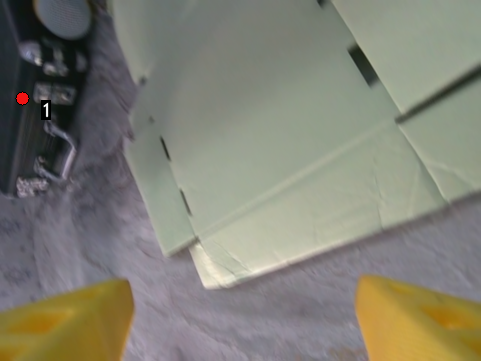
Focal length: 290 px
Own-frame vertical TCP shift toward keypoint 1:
up
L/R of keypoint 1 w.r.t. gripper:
left
